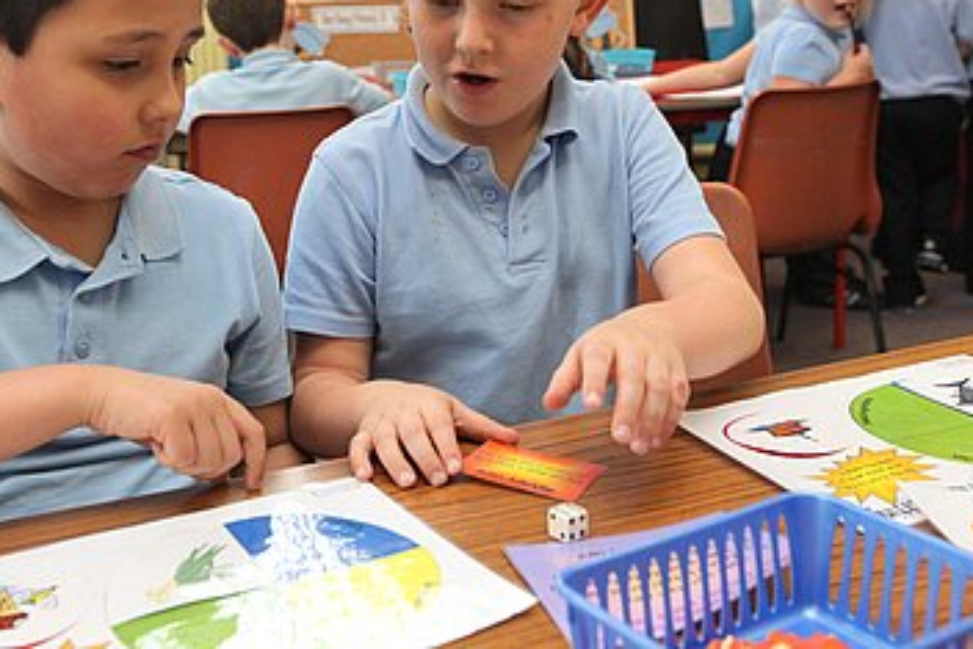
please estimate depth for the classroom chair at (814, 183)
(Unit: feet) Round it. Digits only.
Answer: 13
